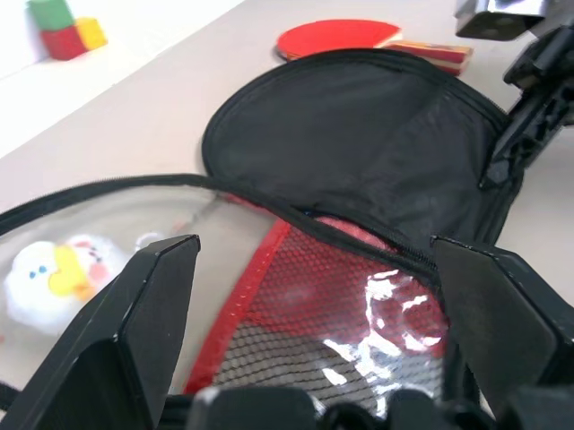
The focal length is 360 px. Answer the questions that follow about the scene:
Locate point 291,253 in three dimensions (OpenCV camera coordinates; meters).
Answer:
(0.003, 0.022, 0.213)

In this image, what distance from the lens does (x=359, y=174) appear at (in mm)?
254

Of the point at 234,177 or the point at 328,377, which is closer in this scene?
the point at 328,377

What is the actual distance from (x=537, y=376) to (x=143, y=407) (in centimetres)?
7.3

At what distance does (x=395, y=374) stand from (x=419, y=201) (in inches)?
4.38

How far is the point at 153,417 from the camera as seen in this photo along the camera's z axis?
0.224ft

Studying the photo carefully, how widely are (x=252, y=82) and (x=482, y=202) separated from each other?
24.4 centimetres

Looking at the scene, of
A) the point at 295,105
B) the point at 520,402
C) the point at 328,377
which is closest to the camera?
the point at 520,402

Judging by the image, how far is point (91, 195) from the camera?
0.283 metres

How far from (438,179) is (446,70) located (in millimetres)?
195

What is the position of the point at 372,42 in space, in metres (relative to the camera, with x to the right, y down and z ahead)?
(0.107, -0.216, 0.431)

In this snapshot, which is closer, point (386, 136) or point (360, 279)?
point (360, 279)

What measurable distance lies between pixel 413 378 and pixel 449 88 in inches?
9.86

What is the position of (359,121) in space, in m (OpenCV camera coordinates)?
(0.063, -0.082, 0.302)

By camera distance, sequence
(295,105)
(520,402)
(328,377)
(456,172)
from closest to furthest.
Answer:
1. (520,402)
2. (328,377)
3. (456,172)
4. (295,105)

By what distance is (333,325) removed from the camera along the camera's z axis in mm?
181

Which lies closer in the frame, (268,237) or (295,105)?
(268,237)

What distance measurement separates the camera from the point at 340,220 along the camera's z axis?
221 mm

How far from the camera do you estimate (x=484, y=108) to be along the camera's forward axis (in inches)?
10.98

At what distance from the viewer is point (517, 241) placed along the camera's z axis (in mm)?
209

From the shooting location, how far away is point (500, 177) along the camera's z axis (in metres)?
0.229

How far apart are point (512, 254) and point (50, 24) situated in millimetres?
745

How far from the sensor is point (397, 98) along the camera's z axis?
31.7 centimetres
